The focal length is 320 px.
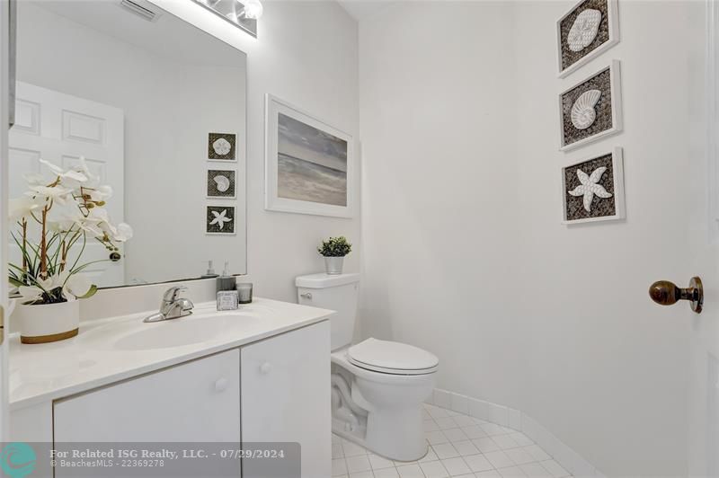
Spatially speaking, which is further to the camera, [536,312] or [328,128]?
[328,128]

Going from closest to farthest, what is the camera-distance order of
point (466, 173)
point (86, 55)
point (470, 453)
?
point (86, 55)
point (470, 453)
point (466, 173)

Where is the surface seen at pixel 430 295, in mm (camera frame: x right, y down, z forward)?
(436, 347, 2002)

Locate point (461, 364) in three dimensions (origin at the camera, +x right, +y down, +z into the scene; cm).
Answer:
(60, 74, 191)

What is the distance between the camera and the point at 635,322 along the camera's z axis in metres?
1.12

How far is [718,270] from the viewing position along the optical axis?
50 centimetres

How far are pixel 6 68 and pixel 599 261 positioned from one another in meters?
1.65

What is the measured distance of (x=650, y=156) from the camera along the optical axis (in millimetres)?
1061

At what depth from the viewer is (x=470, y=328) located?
6.15 feet

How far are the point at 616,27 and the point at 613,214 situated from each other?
26.5 inches

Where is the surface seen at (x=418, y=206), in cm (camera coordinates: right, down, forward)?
(37, -21, 206)

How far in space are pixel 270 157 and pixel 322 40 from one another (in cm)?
91

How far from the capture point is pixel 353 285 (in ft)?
6.04

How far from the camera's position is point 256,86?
1568 mm

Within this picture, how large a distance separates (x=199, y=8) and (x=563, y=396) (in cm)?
230

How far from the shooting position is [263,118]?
160 cm

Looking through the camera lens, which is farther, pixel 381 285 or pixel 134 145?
pixel 381 285

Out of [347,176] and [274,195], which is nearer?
[274,195]

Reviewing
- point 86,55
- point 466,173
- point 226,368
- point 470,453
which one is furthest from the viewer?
point 466,173

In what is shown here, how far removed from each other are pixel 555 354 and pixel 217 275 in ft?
5.13

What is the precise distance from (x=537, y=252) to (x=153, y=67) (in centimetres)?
184

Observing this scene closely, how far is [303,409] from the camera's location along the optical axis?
109cm

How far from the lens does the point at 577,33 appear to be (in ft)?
4.40
